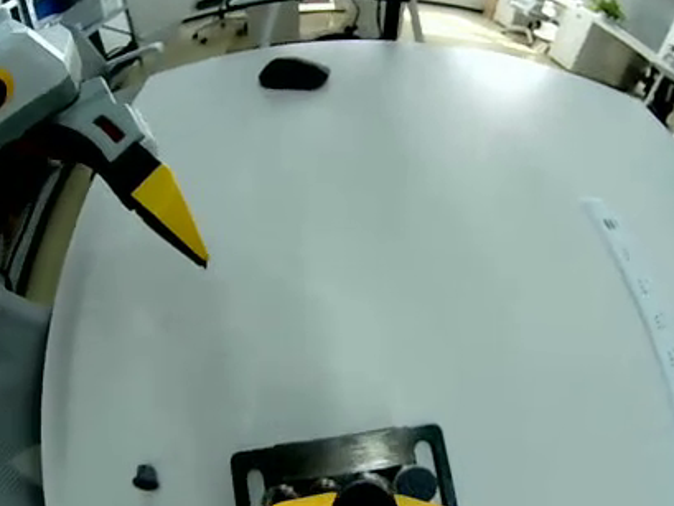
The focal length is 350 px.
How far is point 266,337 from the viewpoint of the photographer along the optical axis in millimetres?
239

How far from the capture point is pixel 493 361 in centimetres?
22.8

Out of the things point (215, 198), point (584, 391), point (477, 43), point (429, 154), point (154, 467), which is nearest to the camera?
point (154, 467)

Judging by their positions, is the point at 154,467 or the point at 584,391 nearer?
the point at 154,467

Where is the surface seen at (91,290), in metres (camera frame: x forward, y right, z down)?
(0.265, -0.225, 0.021)

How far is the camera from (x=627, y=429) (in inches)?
7.47

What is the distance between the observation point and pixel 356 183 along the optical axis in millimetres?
331

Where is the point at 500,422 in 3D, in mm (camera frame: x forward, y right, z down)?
(202, 113, 112)

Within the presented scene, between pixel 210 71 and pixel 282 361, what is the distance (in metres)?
0.506

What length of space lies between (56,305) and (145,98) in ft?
1.227

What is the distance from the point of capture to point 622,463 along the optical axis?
173mm

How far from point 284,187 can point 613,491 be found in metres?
0.394

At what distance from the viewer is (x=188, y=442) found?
0.193 m

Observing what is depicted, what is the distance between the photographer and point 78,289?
0.267m

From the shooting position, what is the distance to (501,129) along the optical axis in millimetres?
411

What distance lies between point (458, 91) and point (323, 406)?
18.46 inches

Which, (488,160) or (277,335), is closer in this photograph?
(277,335)

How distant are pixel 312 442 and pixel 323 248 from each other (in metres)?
0.160

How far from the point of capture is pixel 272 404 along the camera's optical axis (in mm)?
211

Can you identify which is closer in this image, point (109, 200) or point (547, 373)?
point (547, 373)

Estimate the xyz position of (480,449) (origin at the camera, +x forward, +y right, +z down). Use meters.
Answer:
(0.191, 0.096, 0.126)

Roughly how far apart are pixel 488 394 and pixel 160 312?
0.256 m

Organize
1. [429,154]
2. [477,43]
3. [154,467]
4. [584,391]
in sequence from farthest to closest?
[477,43] → [429,154] → [584,391] → [154,467]
